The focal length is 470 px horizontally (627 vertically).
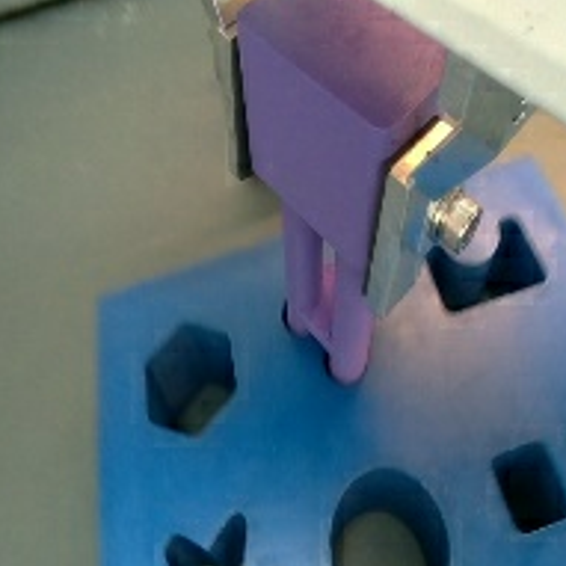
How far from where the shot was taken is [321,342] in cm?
18.9

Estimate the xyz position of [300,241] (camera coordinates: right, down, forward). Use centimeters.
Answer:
(0.6, -1.1, 16.6)

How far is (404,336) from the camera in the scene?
20.2cm

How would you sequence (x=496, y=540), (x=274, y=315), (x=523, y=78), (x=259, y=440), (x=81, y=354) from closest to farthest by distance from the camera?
(x=523, y=78), (x=496, y=540), (x=259, y=440), (x=274, y=315), (x=81, y=354)

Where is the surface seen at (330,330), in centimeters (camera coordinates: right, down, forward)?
(1.8, 1.4, 18.1)

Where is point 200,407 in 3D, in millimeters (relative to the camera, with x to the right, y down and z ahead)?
(-44, 50, 244)

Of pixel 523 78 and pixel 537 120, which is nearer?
pixel 523 78

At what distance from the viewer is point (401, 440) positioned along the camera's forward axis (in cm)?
18.2

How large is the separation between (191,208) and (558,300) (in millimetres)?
219

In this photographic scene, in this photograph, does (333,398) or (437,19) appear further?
(333,398)

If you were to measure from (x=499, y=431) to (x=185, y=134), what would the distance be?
26.2cm

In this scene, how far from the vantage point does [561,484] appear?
17.0cm

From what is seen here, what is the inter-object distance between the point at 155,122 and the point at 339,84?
26.6 centimetres

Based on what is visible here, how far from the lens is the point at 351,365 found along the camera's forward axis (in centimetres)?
18.4

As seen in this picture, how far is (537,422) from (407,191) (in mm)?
112

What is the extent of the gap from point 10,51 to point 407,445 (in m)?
0.426

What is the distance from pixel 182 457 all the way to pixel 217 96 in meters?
0.240

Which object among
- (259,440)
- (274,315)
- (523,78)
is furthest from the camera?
(274,315)

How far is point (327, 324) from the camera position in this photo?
0.184 m

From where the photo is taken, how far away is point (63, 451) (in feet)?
0.807

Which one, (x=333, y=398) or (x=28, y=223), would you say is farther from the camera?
(x=28, y=223)

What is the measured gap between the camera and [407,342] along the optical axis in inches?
7.89

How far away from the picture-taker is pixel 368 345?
0.595 ft
